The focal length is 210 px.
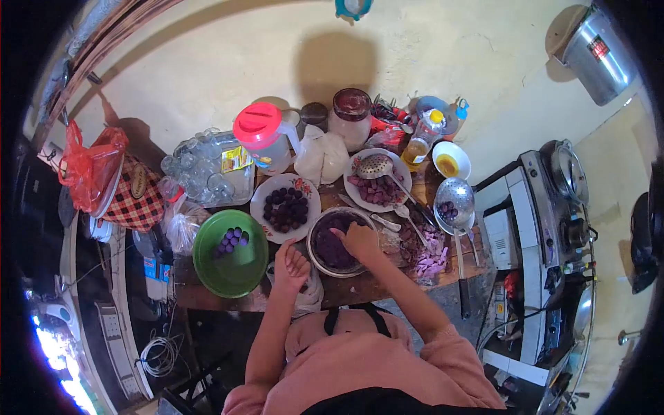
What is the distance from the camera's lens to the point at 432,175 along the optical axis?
68.5cm

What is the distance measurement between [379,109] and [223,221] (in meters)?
0.595

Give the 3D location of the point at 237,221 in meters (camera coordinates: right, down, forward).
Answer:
(-0.315, 0.039, 0.597)

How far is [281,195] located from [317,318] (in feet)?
1.218

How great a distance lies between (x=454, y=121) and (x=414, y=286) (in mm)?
541

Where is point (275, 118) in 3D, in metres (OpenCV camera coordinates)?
(-0.156, -0.215, 0.459)

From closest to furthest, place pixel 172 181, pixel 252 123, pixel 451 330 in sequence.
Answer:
pixel 451 330
pixel 252 123
pixel 172 181

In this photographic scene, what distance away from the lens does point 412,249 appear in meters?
0.590

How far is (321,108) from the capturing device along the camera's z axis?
0.602 m

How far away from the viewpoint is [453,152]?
2.173ft

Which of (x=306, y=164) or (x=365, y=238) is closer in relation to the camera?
(x=365, y=238)

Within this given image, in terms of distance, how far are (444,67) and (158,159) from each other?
1.062 meters

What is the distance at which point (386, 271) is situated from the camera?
1.341 feet

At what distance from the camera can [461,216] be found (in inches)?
24.04

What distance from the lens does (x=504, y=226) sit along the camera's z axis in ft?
4.039

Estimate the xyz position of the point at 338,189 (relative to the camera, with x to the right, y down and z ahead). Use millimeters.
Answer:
(-6, -59, 646)

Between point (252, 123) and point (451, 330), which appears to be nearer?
point (451, 330)

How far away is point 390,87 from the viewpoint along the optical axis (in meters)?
0.562

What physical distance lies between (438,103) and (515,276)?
1465mm

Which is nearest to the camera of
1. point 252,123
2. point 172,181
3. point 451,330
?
point 451,330

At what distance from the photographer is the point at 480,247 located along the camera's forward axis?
62.9 centimetres

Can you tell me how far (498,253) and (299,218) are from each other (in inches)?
61.30
